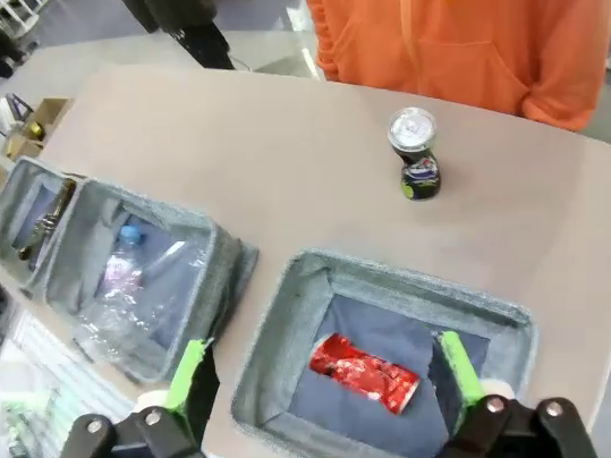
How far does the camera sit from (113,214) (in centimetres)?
64.1

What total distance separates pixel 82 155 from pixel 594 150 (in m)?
0.957

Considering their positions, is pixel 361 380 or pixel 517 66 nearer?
pixel 361 380

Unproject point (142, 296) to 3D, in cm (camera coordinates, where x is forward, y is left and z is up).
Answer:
(59.5, 25.4, -10.4)

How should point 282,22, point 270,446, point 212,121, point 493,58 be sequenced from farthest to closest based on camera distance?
point 282,22, point 212,121, point 493,58, point 270,446

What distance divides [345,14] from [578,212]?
1.485ft

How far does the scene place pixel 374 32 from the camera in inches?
22.05

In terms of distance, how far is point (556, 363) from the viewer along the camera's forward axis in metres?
0.396

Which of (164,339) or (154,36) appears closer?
(164,339)

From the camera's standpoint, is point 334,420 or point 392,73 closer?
point 334,420

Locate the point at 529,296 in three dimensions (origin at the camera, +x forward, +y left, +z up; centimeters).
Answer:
(43.7, -27.0, -8.2)

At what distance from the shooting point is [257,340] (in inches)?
16.87

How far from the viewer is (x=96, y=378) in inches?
28.55

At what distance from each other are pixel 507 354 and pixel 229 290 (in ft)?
1.185

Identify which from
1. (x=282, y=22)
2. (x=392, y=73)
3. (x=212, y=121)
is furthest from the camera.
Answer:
(x=282, y=22)

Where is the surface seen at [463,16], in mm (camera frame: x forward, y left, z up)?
(454, -203, 277)

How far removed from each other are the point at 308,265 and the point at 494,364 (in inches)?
9.66

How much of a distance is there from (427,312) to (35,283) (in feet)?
2.118

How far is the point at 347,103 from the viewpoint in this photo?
631mm

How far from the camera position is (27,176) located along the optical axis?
2.506ft

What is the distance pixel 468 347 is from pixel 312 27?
6.494ft

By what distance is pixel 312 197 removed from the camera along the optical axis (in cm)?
57.9

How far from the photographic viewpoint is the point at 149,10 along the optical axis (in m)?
1.367
